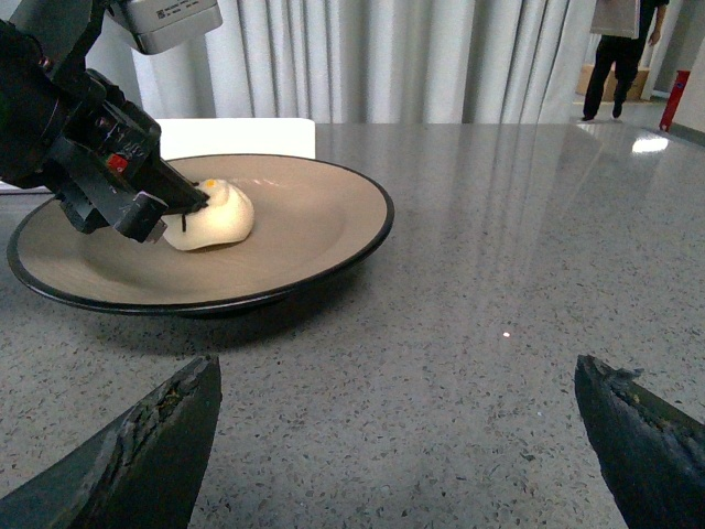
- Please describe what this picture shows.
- A black robotic gripper reaches over a beige, dark-rimmed plate holding a pale, rounded bun-like object on a speckled grey surface, with pale curtains and a partly visible person in the background.
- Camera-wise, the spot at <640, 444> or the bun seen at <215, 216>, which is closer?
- the spot at <640, 444>
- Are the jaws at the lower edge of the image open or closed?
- They are open.
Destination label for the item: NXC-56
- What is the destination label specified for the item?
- NXC-56
